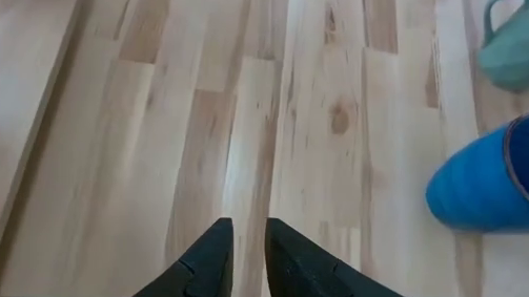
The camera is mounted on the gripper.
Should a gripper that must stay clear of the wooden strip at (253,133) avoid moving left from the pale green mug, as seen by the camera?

Yes

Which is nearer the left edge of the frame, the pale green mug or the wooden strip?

The wooden strip

